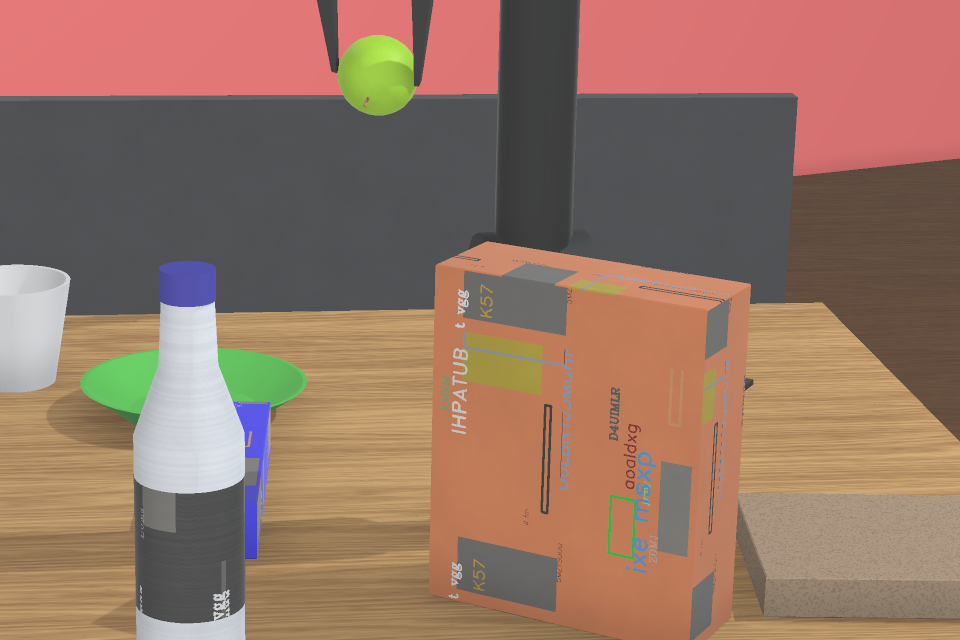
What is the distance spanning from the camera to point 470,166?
2177 millimetres

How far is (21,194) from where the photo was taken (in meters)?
2.125

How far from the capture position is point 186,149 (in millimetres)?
2135

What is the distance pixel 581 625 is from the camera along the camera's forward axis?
4.658 feet

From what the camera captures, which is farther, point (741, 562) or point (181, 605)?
point (741, 562)

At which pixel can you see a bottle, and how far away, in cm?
(189, 475), 129.6 cm

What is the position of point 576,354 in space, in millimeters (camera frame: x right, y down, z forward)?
(54, 19, 1377)

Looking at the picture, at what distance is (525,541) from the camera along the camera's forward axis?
4.672ft

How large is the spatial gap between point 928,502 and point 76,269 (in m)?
0.886

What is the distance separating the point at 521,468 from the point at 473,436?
0.035 metres

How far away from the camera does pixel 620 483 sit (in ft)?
4.541

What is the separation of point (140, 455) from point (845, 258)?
3807mm

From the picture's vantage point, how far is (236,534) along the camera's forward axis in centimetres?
132.3

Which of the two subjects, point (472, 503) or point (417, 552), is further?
point (417, 552)

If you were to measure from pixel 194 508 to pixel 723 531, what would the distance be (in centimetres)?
31.3

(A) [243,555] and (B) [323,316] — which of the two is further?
(B) [323,316]

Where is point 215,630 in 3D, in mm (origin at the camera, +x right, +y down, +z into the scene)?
(-144, 169, 1326)

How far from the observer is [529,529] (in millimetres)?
1421
